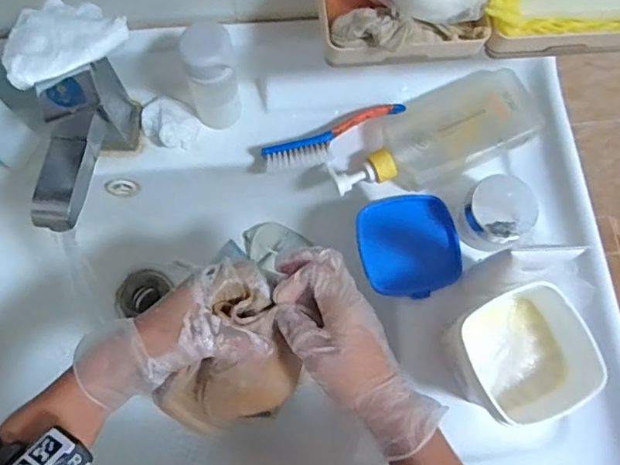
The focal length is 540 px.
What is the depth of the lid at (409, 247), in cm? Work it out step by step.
Opposite edges: (357, 247), (460, 247)
Actual size ≈ 10.0 cm
Size in the image = 460 - 357 = 103 px
Depth = focal length × actual size / size in the image = 540 × 10.0 / 103 = 52.4 cm
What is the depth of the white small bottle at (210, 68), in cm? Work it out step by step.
Opposite edges: (199, 21), (224, 129)
Actual size ≈ 10.2 cm
Size in the image = √((224 - 199)² + (129 - 21)²) = 111 px
Depth = focal length × actual size / size in the image = 540 × 10.2 / 111 = 49.6 cm
